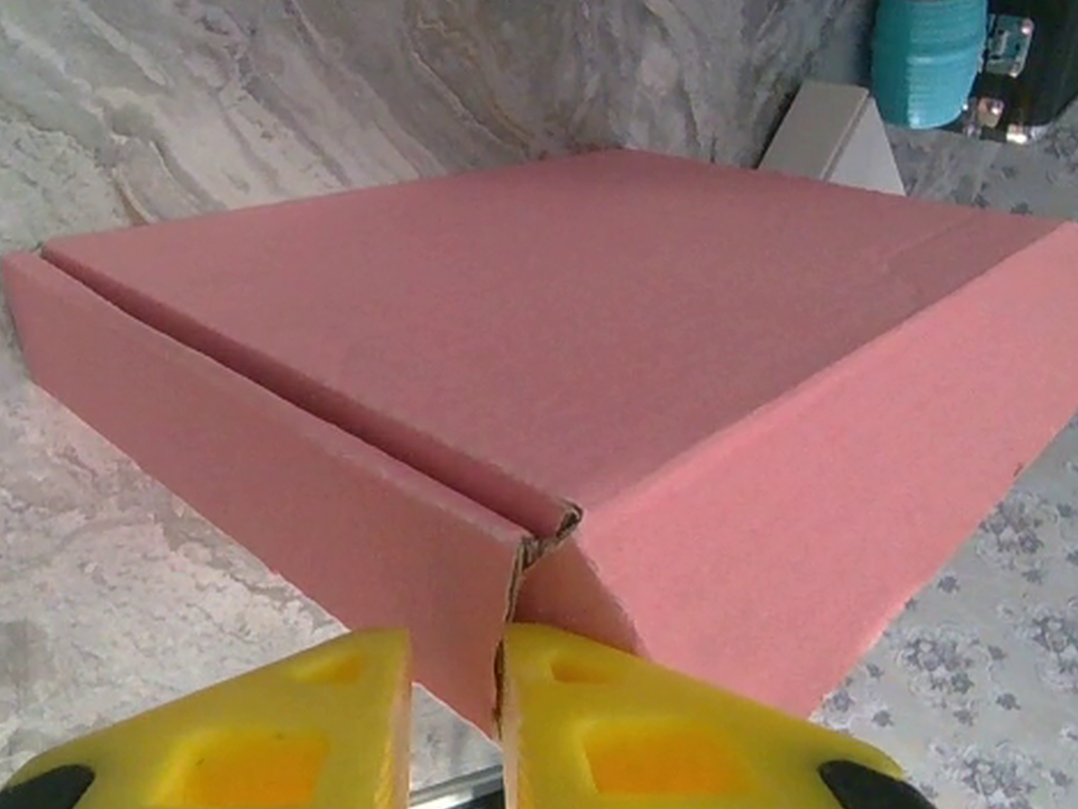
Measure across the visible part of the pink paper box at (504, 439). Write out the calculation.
Actual size ≈ 17.9 cm
Opposite edges: (129, 453), (1066, 420)
Size in the image = √((1066 - 129)² + (453 - 420)²) = 938 px
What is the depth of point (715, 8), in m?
0.313
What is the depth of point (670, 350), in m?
0.131
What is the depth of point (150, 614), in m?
0.228
